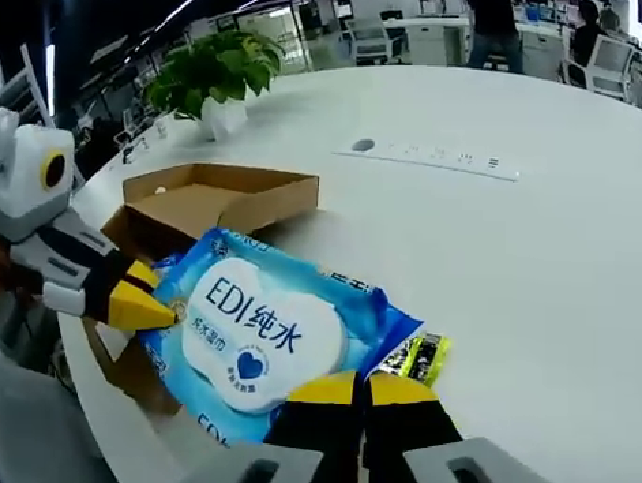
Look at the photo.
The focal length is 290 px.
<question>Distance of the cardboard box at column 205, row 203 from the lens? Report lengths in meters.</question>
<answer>~0.381 m.</answer>
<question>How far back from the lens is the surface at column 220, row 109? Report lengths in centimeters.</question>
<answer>~66.3 cm.</answer>
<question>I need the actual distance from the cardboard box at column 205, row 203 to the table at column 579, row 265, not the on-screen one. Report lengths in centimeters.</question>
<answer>~46.4 cm.</answer>
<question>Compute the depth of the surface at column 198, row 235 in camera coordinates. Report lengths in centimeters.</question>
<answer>~25.5 cm.</answer>
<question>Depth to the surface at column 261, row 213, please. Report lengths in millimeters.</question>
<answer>~272 mm.</answer>
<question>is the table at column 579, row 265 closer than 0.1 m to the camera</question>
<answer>Nope.</answer>
